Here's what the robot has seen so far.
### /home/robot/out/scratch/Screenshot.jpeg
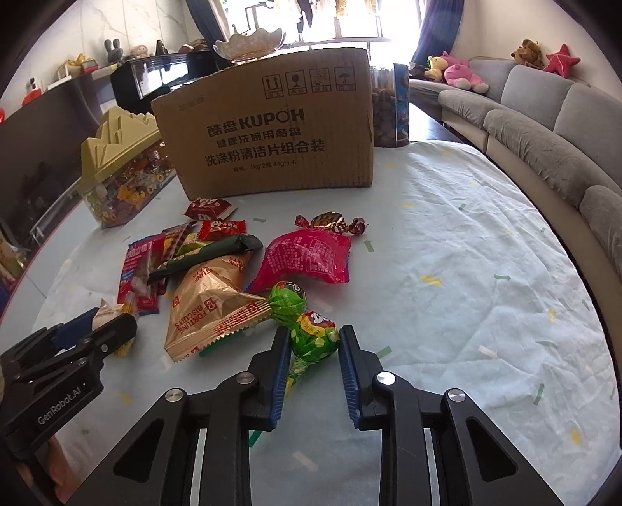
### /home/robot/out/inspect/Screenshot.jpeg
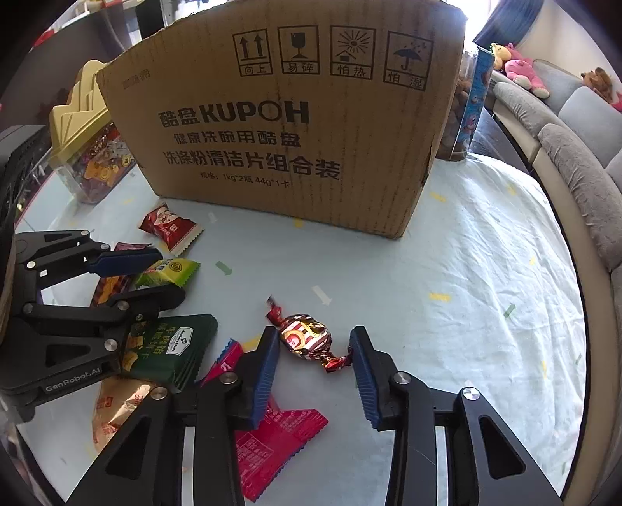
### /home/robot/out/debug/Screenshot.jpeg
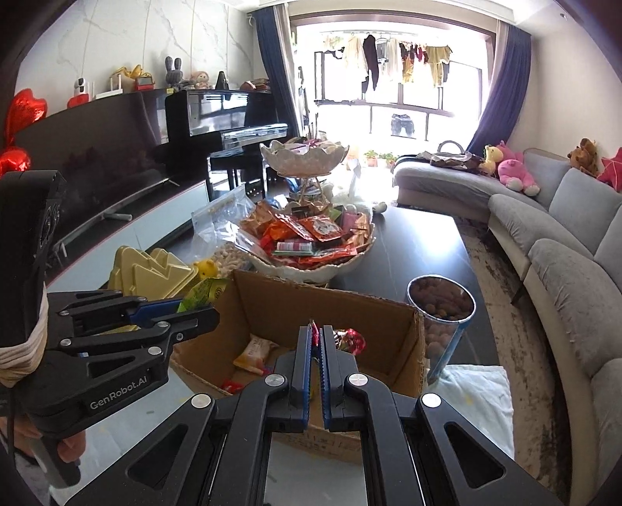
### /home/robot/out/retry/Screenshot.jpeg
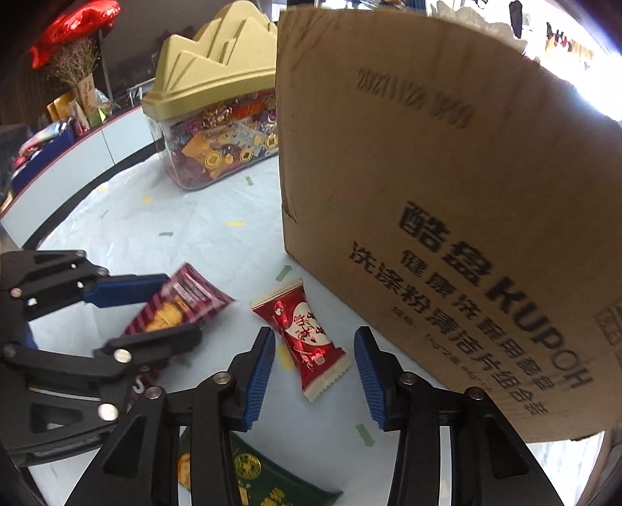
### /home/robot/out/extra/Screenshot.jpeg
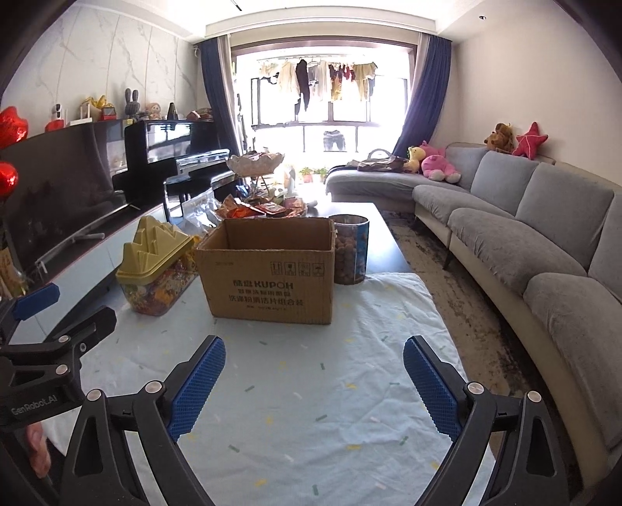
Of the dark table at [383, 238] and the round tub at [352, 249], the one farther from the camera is the dark table.
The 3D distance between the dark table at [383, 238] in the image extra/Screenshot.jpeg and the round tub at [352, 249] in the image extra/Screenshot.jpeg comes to 12.8 in.
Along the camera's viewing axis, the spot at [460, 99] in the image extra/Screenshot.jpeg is 75.2 in out.
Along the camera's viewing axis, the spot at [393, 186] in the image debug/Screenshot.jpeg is 68.2 in out.
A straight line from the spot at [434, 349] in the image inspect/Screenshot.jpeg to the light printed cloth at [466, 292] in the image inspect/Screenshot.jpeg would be 1.9 in long.
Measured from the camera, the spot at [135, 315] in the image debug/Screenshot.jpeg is 5.2 in away.
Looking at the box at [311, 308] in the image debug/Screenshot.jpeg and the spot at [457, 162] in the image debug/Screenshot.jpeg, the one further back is the spot at [457, 162] in the image debug/Screenshot.jpeg.
